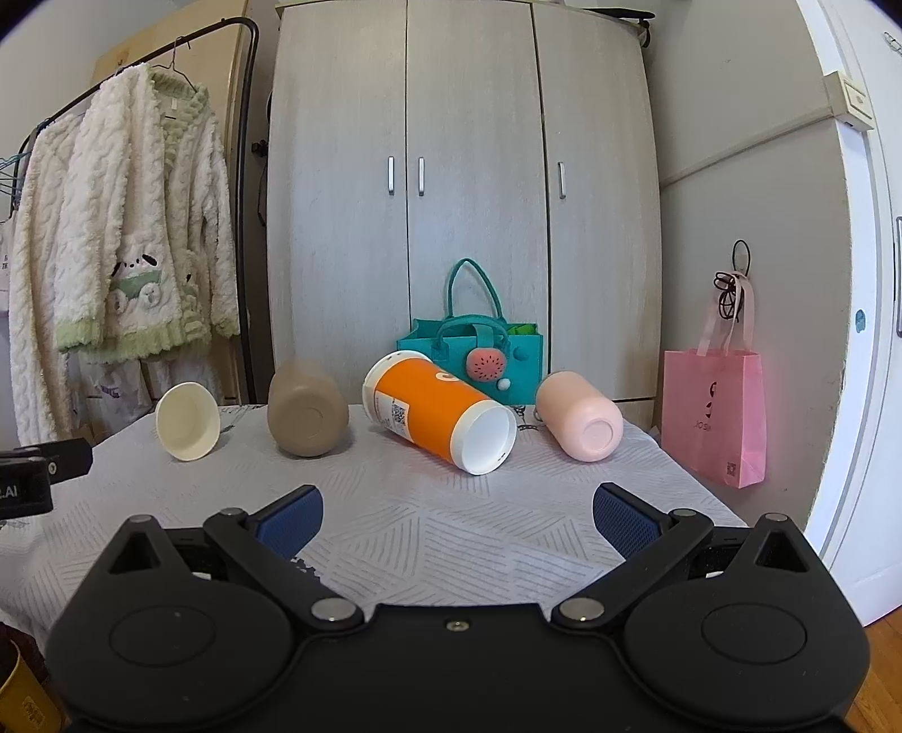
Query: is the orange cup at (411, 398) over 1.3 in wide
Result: Yes.
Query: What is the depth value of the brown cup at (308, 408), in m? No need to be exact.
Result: 0.34 m.
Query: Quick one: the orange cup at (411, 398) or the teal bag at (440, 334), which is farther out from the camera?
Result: The teal bag.
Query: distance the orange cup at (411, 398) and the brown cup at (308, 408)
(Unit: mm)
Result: 88 mm.
